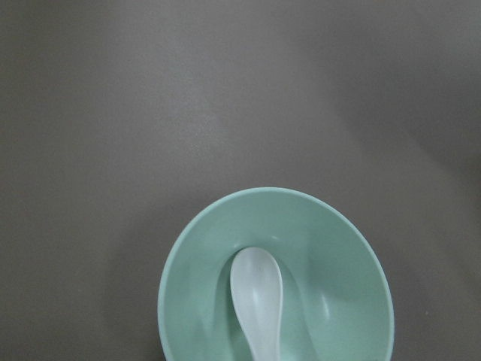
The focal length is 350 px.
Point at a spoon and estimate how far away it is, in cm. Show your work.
Position in the image: (256, 280)
Edge pixels: (234, 304), (282, 304)
Span in the image = 282 - 234 = 48 px
Real span ≈ 3.4 cm
Distance from the camera = focal length × real span / span in the image = 350 × 3.4 / 48 = 24.8 cm
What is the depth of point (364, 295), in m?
0.217
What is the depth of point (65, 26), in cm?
30.7
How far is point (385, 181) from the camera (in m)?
0.312
